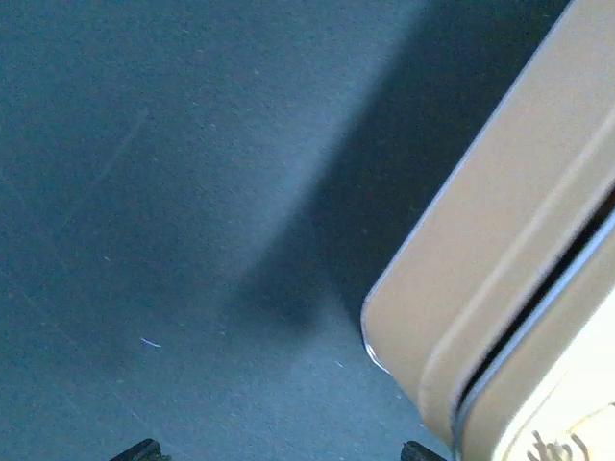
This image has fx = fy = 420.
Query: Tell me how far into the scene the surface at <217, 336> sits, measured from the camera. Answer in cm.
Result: About 13.5cm.
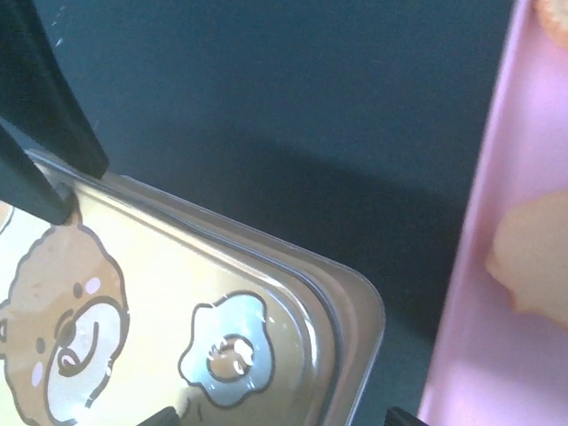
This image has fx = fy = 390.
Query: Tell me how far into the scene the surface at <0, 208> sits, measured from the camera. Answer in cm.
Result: About 15.5cm.
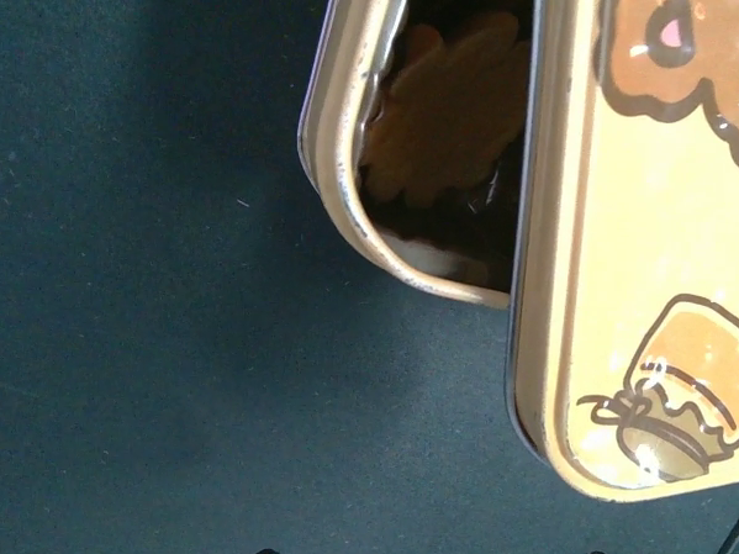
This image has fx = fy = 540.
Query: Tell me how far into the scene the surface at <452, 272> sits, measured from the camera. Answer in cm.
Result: About 7.7cm.
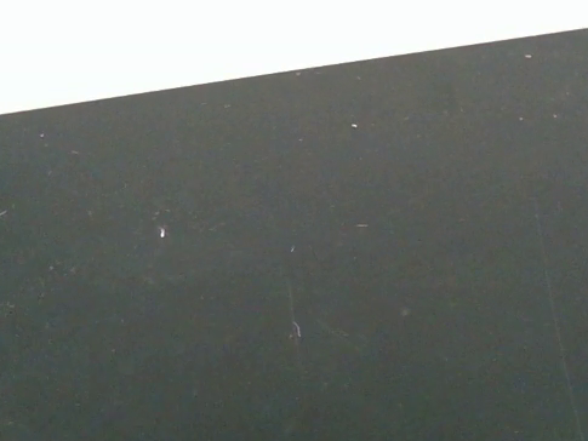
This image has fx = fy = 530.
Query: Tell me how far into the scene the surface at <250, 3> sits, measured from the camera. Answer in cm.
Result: About 42.6cm.
